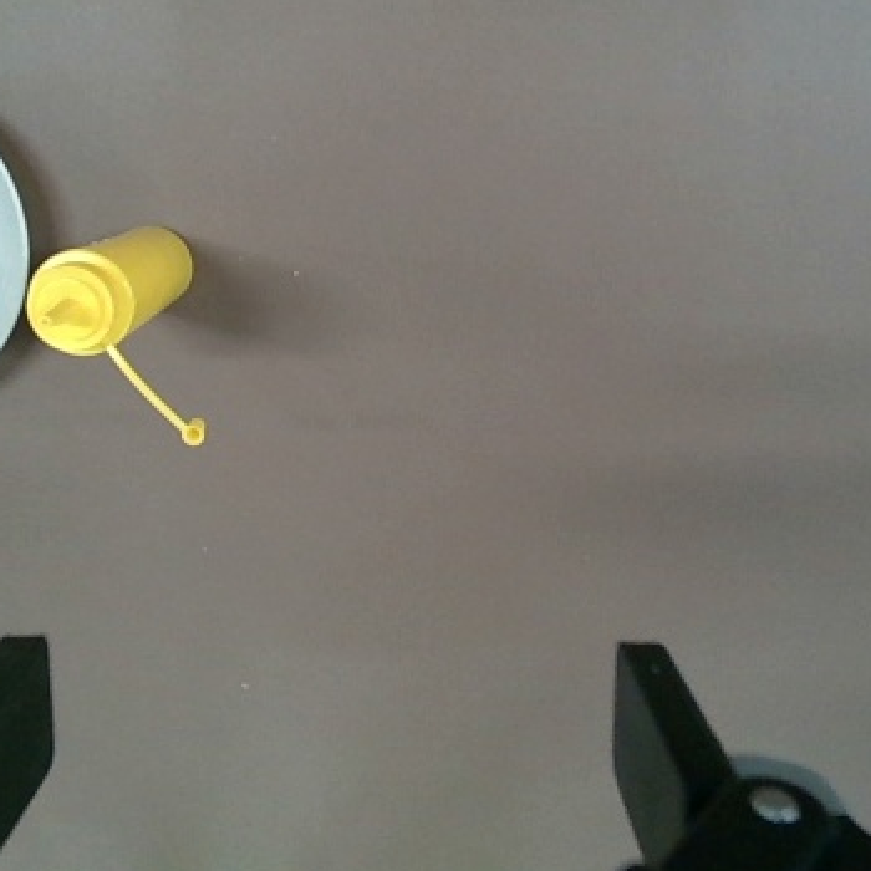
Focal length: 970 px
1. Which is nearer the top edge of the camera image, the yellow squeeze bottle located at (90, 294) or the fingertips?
the yellow squeeze bottle located at (90, 294)
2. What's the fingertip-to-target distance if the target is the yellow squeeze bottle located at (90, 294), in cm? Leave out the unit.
29
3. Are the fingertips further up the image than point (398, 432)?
no
